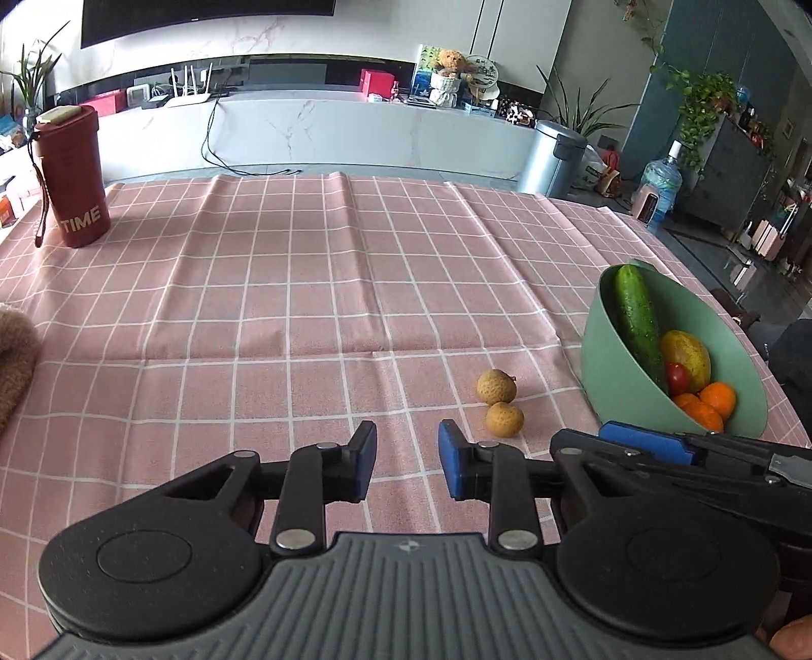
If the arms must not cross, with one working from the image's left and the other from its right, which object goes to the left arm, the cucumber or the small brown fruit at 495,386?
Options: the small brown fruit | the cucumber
the small brown fruit
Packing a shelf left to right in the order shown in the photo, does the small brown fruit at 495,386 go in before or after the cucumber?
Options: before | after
before
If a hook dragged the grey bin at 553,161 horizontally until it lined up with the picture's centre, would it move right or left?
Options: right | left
left
